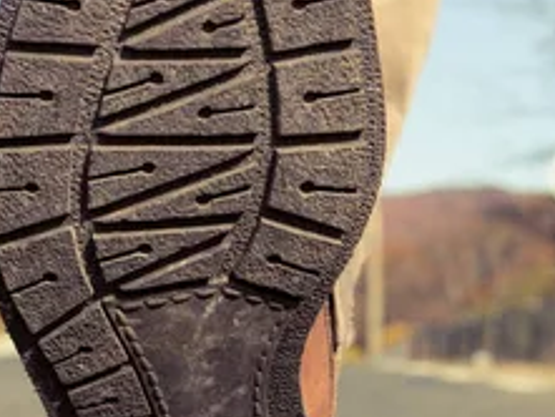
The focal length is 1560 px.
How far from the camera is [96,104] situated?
930 millimetres

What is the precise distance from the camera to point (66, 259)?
94 centimetres

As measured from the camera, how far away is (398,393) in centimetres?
655

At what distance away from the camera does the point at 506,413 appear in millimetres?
5395

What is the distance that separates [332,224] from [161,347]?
0.13m

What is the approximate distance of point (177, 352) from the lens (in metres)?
0.97

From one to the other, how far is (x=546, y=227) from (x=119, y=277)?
17.7m

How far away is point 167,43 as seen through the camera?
3.08 ft

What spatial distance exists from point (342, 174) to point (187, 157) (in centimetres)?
10

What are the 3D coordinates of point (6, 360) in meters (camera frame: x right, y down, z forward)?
(-1.54, 0.87, 8.84)

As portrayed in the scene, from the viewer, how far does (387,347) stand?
103 feet

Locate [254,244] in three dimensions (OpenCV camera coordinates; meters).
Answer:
(-0.01, 0.02, 0.97)

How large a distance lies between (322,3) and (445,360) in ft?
72.7

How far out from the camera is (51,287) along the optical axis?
0.94 metres

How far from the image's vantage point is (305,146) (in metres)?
0.96

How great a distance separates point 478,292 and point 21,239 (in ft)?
126

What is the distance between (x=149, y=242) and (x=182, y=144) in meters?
0.06

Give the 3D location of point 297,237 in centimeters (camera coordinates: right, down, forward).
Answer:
(1, 2, 98)
